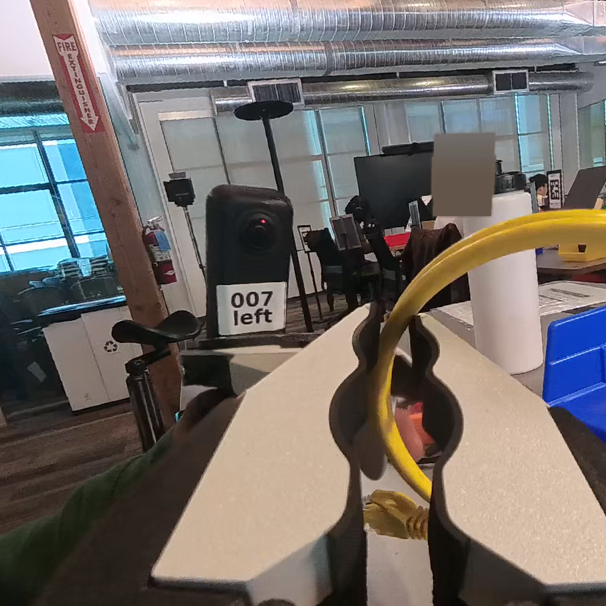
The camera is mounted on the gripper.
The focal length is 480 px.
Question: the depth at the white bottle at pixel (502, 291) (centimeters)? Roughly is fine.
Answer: 46 cm

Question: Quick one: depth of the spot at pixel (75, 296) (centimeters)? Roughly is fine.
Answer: 476 cm

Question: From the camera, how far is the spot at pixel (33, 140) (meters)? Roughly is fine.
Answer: 5.16 m

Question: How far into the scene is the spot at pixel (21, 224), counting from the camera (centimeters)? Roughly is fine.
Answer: 510 cm

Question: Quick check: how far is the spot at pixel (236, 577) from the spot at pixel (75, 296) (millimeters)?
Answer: 5057 mm

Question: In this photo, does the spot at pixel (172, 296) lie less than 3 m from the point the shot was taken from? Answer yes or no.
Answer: no

